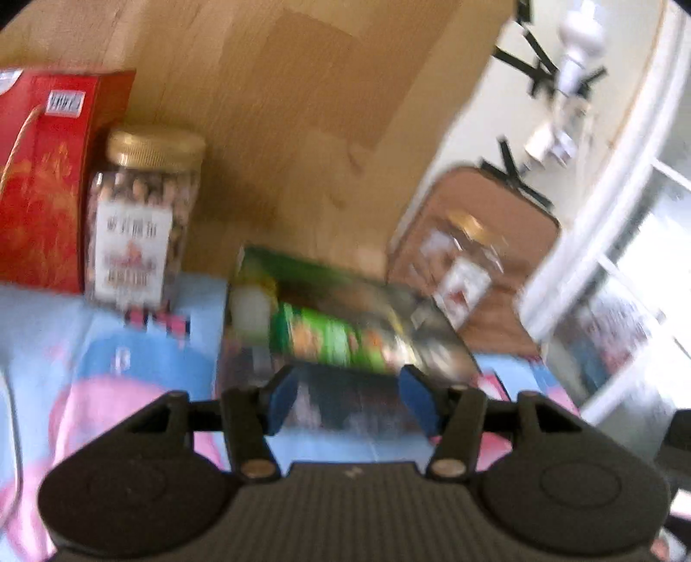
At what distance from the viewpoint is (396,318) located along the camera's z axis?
277 millimetres

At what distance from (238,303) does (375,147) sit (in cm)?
27.1

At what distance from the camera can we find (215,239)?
0.366m

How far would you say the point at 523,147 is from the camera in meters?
0.420

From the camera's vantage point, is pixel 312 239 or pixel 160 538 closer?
pixel 160 538

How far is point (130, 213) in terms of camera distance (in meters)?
0.190

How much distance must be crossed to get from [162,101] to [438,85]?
0.321 meters

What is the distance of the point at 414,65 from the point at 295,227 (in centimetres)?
25.5

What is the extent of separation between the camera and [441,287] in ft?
1.308

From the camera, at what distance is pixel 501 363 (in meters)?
0.457

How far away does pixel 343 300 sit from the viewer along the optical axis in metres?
0.265

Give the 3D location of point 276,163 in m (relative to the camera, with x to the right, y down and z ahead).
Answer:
(-0.088, -0.153, 0.341)

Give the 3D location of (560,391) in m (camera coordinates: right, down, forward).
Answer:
(0.376, 0.171, 0.477)

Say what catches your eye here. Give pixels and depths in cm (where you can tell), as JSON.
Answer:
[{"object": "red carton", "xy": [47, 173]}, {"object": "green snack box", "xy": [345, 336]}, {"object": "printed cloth", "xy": [129, 367], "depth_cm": 19.7}, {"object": "nut jar", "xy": [141, 215], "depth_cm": 19.6}]

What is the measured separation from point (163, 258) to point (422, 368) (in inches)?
8.57

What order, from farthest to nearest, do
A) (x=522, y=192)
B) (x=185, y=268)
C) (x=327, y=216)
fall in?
(x=522, y=192)
(x=327, y=216)
(x=185, y=268)

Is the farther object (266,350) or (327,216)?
(327,216)

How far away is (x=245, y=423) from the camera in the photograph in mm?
75
